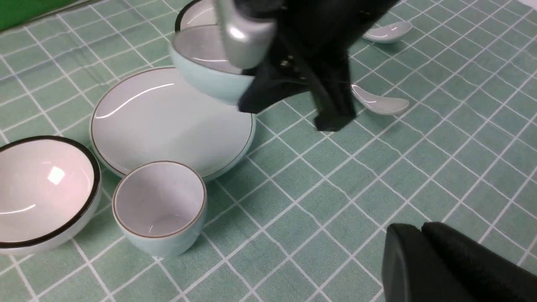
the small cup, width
77 millimeters
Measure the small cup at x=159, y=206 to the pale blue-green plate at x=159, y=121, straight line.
121 millimeters
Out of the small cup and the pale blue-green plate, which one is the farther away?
The pale blue-green plate
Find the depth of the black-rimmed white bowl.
355 millimeters
